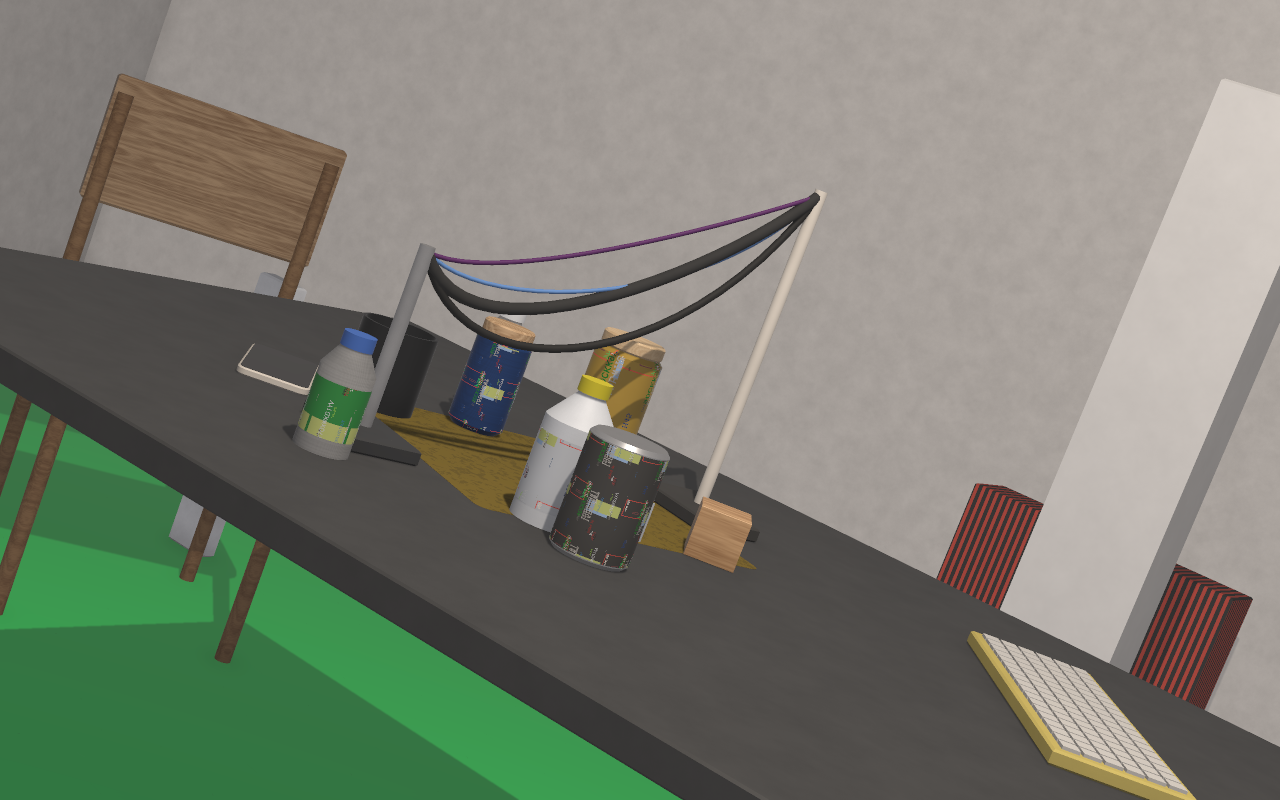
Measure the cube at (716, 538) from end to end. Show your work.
True size: about 5.7 cm
Edges: (707, 562), (729, 506)
Size in the image = sqrt((729 - 707)^2 + (562 - 506)^2) = 60 px
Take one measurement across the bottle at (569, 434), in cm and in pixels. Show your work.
True size: about 14.3 cm
Edges: (519, 518), (602, 380)
Size in the image = sqrt((602 - 519)^2 + (518 - 380)^2) = 161 px
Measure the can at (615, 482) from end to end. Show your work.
True size: about 11.8 cm
Edges: (584, 563), (634, 434)
Size in the image = sqrt((634 - 584)^2 + (563 - 434)^2) = 138 px
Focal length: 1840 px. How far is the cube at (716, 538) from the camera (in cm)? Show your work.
Depth = focal length * true size / size in the image = 1840 * 5.7 / 60 = 174.8 cm
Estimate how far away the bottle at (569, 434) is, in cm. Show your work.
Depth = focal length * true size / size in the image = 1840 * 14.3 / 161 = 163.4 cm
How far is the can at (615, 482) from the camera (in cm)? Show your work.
Depth = focal length * true size / size in the image = 1840 * 11.8 / 138 = 157.3 cm
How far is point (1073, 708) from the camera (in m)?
1.655
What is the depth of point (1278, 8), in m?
4.932
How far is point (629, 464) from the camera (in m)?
1.555
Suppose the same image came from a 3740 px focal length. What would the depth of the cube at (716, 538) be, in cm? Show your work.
Depth = focal length * true size / size in the image = 3740 * 5.7 / 60 = 355.3 cm
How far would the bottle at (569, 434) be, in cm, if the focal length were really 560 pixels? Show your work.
Depth = focal length * true size / size in the image = 560 * 14.3 / 161 = 49.7 cm
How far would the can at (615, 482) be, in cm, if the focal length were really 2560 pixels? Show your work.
Depth = focal length * true size / size in the image = 2560 * 11.8 / 138 = 218.9 cm
